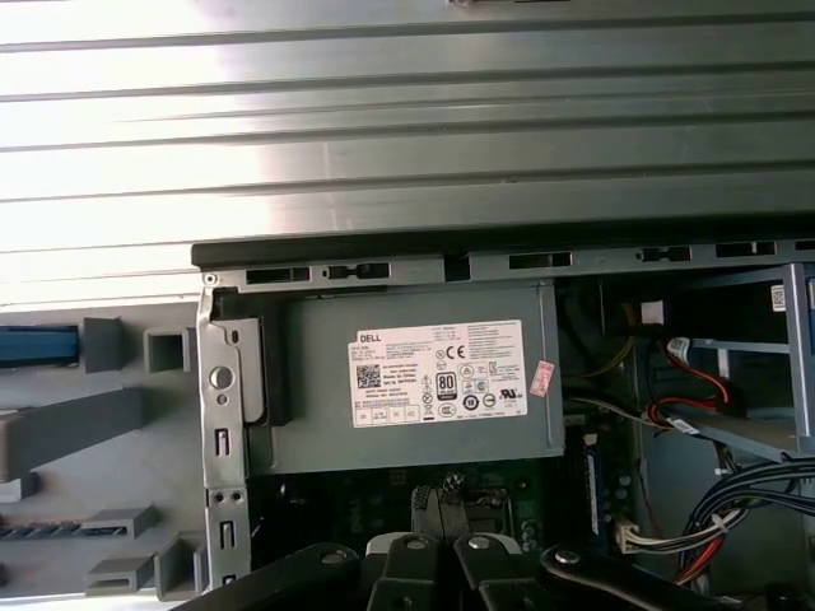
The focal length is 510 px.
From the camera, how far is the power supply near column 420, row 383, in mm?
~222 mm
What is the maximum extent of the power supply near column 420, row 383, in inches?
~4.7 in
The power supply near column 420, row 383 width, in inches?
~3.1 in
